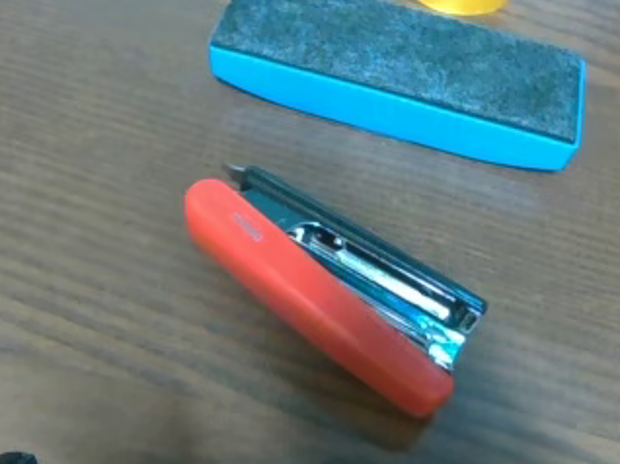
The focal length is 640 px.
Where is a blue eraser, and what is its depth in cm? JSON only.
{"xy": [429, 78], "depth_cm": 23.9}
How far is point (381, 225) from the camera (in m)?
0.234
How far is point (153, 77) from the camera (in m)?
0.260
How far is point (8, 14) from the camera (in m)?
0.270
